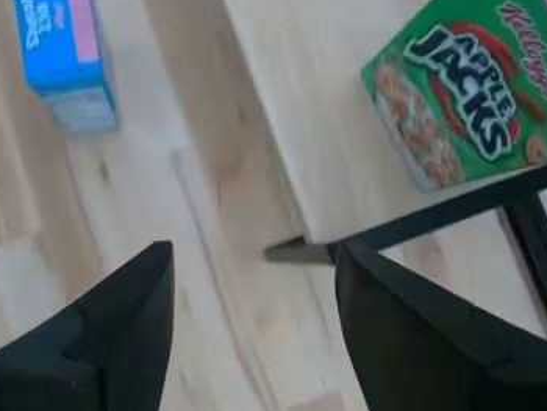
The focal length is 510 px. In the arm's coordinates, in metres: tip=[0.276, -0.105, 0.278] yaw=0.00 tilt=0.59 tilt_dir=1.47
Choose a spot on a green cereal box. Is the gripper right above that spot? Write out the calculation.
Green cereal box: at (544, 58)
Going straight down, the gripper lands at: (198, 288)
Gap right in the image ≈ 0.096 m
Gap up in the image ≈ 0.064 m
Image right, in the arm's axes = (cos(yaw), sin(yaw)) = (cos(0.00), sin(0.00)) = (1.000, 0.000)
Image up, in the arm's axes = (-sin(yaw), cos(yaw)) = (0.000, 1.000)
Move = gap right × image right + gap up × image up = 0.096 × (1.000, 0.000) + 0.064 × (0.000, 1.000) = (0.096, 0.064) m
Goal = tip + move = (0.276, -0.105) + (0.096, 0.064) = (0.372, -0.041) m
Distance to move = √(0.096² + 0.064²) = 0.115 m
Lined up (within 0.02 m)? 0.115 ≥ 0.02, so no
